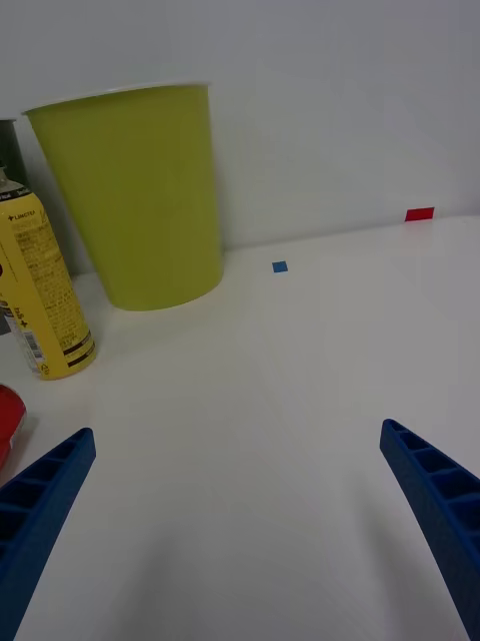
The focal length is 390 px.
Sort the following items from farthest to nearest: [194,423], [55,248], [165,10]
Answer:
[165,10]
[55,248]
[194,423]

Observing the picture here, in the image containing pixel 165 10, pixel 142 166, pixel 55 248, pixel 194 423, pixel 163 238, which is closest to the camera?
pixel 194 423

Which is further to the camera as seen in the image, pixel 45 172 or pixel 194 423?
pixel 45 172

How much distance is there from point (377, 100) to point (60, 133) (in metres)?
0.414

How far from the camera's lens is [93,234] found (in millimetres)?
434

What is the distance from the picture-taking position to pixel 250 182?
578 millimetres

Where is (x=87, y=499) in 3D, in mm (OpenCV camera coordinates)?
(-95, 112, 245)

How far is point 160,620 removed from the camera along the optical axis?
0.589 ft

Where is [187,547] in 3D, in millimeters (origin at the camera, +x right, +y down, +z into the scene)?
(-27, 121, 208)

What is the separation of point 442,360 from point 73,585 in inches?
11.51

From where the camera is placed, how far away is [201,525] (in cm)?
21.8

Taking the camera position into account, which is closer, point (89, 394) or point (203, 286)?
point (89, 394)

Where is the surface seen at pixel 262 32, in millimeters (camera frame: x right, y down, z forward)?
(30, -361, 485)

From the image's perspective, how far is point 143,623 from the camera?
0.180 m

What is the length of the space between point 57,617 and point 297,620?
0.115 m

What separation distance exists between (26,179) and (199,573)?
18.76 inches

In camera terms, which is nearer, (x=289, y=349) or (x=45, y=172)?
(x=289, y=349)

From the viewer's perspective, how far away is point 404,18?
0.489m

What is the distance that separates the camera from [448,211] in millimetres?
617

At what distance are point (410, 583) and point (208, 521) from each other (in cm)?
10.5

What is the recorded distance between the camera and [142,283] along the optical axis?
454 mm

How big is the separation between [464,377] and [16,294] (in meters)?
0.361

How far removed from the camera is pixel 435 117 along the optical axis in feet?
1.801
